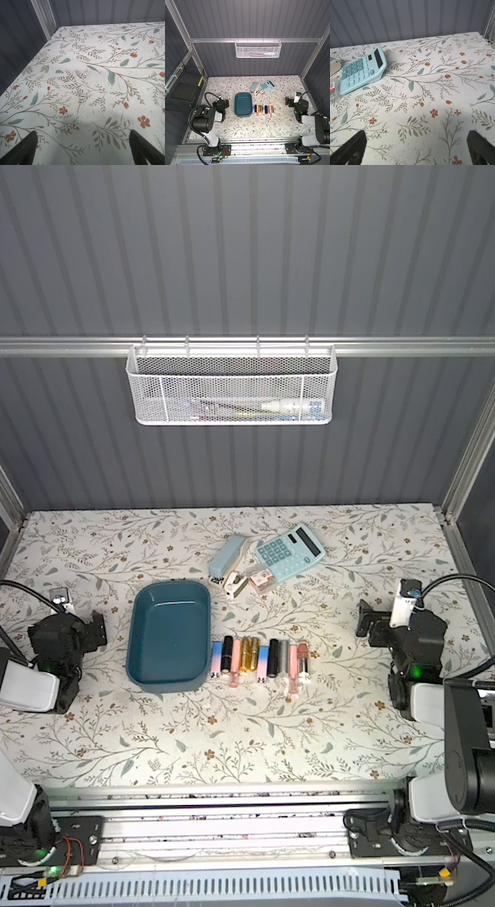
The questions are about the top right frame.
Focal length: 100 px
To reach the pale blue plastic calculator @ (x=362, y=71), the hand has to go left.
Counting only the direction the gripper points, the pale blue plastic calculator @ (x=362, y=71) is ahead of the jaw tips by 0.205m.
